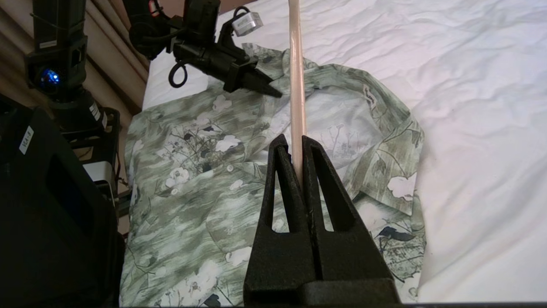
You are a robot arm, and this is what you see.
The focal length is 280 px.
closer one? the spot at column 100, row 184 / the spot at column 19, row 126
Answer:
The spot at column 19, row 126.
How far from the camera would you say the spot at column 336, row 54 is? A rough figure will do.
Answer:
57 cm.
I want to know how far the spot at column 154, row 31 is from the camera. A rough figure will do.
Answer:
49 cm.
